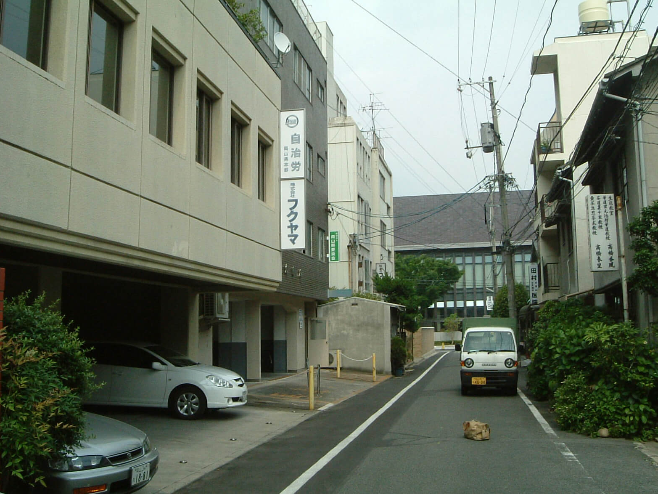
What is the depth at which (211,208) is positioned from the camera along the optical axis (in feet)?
40.4

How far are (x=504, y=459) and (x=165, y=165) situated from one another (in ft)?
22.8

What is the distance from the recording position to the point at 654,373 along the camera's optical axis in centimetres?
1068

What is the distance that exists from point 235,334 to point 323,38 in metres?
24.1

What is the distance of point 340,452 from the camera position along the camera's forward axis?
958 cm

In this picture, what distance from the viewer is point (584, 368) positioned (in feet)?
39.9

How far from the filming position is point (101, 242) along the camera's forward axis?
8.61 m

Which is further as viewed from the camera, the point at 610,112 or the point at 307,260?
the point at 307,260

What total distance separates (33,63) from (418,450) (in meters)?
7.60

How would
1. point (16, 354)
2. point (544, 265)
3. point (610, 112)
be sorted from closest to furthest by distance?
point (16, 354)
point (610, 112)
point (544, 265)

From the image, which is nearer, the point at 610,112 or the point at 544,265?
the point at 610,112

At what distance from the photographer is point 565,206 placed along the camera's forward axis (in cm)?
2594

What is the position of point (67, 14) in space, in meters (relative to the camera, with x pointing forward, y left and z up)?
(7.91, 3.30, 2.93)

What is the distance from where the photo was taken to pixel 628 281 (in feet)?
42.5

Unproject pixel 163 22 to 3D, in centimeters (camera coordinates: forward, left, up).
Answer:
(1048, 277, 376)

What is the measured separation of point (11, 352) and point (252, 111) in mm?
10428

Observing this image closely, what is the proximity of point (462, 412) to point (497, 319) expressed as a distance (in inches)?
463

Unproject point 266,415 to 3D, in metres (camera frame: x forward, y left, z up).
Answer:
(14.16, 1.41, -3.82)

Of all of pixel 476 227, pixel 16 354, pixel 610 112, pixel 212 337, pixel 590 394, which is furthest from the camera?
pixel 476 227

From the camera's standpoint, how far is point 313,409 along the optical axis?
606 inches

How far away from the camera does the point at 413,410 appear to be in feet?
48.6

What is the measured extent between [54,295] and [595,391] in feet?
32.5

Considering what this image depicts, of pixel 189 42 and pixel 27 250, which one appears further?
pixel 189 42
